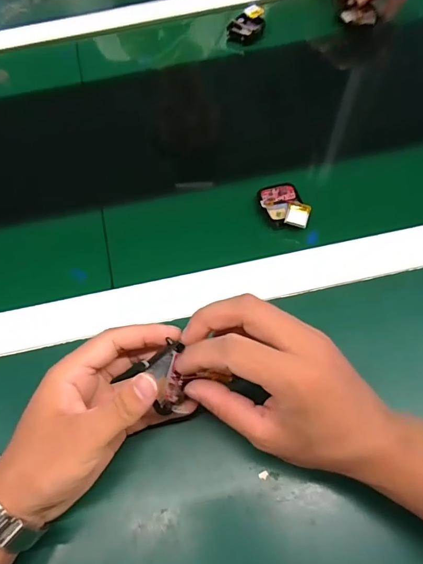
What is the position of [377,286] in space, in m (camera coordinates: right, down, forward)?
(0.138, 0.005, 0.362)

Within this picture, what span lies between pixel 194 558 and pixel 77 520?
0.272 feet

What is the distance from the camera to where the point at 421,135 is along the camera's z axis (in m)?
1.002

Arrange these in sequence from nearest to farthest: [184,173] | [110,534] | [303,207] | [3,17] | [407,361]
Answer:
[110,534]
[407,361]
[303,207]
[3,17]
[184,173]

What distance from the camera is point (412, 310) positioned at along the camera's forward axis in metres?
0.357

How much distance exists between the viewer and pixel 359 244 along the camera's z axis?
46.3 centimetres

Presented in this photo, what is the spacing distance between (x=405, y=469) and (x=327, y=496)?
2.60 inches

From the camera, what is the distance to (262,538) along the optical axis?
0.273m

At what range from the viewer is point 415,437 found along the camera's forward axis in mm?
245

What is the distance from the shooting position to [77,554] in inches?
10.09

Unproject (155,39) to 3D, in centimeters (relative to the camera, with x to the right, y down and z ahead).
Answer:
(-9.0, -37.9, 68.9)

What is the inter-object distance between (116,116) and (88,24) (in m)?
0.595

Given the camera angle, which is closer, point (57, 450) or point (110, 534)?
point (57, 450)

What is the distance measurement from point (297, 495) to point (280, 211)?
245mm

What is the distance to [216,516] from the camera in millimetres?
277

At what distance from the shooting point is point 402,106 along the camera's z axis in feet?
3.206

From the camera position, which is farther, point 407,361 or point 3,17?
point 3,17

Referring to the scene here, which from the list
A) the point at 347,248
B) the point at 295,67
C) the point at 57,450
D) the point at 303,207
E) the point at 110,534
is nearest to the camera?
the point at 57,450

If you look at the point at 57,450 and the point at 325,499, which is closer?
the point at 57,450

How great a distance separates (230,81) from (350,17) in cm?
51.9

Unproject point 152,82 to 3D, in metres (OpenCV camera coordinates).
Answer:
(-0.149, -0.490, 1.072)

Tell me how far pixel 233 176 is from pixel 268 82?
0.222 meters

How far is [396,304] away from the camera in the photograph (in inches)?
14.13
